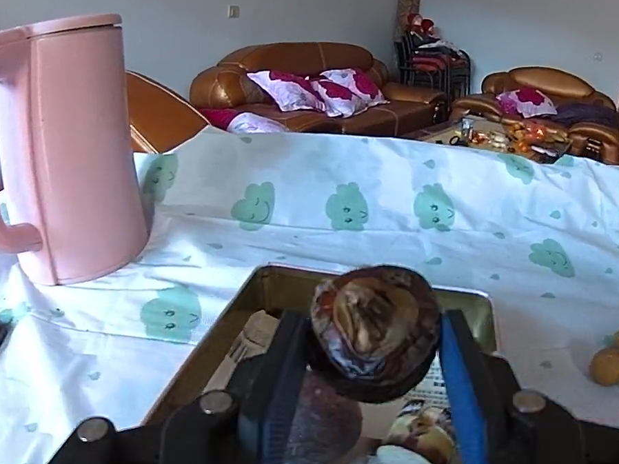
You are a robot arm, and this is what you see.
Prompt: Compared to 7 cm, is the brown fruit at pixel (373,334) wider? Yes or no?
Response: no

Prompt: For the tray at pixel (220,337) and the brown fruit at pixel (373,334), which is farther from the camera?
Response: tray

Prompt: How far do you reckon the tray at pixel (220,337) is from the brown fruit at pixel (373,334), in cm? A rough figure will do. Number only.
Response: 14

